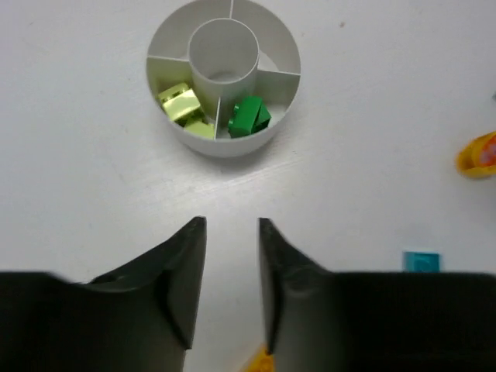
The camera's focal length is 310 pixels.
Looking down the gripper's axis, the fingertips are behind the dark green lego at (250, 118) by 136 millimetres.
The lateral shift required before the jaws line up with the dark green lego at (250, 118) is 12 millimetres right.
